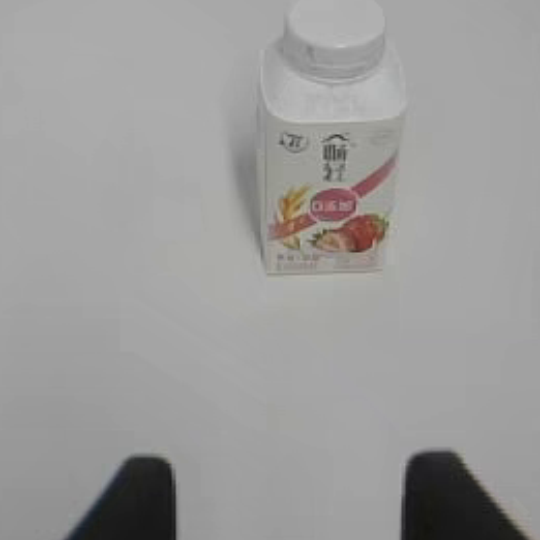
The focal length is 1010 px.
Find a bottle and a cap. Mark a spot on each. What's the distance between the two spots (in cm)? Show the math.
Bottle: pixel (332, 152), depth: about 38.7 cm
Cap: pixel (336, 27), depth: about 36.5 cm
Offset across the image: about 4.3 cm
Depth offset = 38.7 - 36.5 = 2.2 cm
Total distance = sqrt(offset across the image^2 + depth offset^2) = sqrt(4.3^2 + 2.2^2) = 4.8 cm
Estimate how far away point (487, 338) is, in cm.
42.7
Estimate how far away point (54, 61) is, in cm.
56.5
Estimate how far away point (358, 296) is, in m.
0.444
